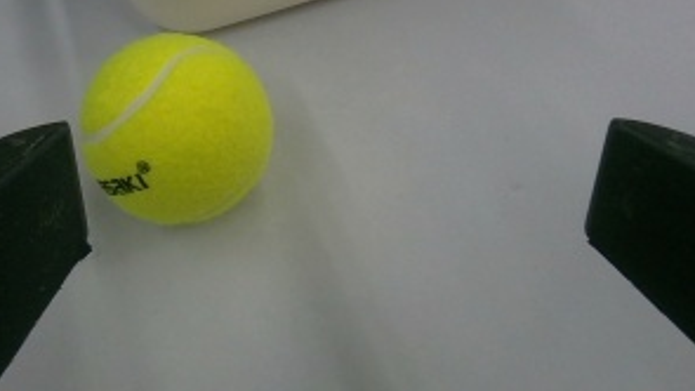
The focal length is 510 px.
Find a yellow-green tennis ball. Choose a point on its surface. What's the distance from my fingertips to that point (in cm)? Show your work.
Where the fingertips would meet: pixel (338, 177), depth: about 11.2 cm
Yellow-green tennis ball: pixel (175, 111), depth: about 15.4 cm
Ahead = object depth - fingertip depth = 15.4 - 11.2 = 4.2 cm
Right of the fingertips: about -4.6 cm
Down from the fingertips: about -1.7 cm
Distance = sqrt(ahead^2 + right^2 + down^2) = sqrt(4.2^2 + (-4.6)^2 + (-1.7)^2) = 6.5 cm
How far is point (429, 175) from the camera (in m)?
0.216
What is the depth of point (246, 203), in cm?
20.6
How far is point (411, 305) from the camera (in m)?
0.185
